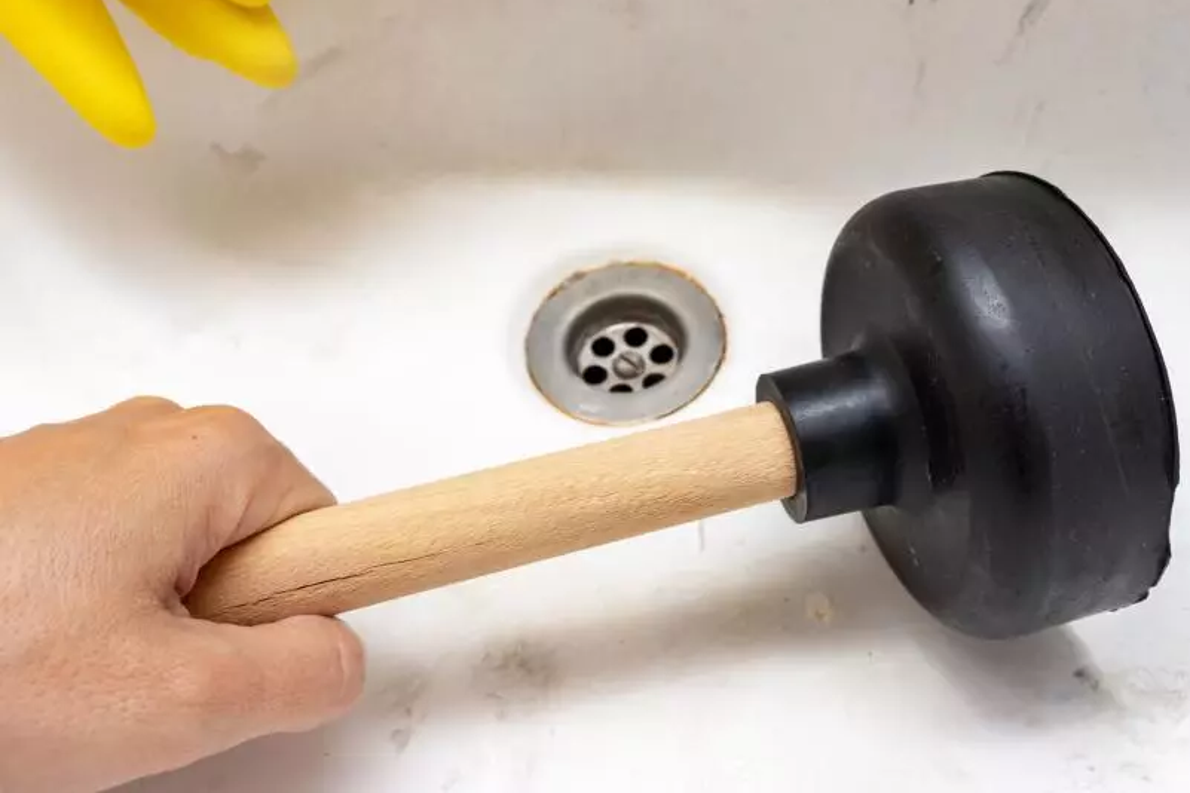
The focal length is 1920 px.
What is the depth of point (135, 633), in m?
0.51
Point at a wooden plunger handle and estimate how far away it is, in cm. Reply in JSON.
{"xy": [498, 520], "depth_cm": 55.7}
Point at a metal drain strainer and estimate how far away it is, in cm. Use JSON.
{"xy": [624, 343], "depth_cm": 73.6}
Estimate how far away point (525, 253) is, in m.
0.75
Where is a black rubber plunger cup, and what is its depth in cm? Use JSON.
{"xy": [990, 406], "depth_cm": 52.3}
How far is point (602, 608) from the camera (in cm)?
64.1
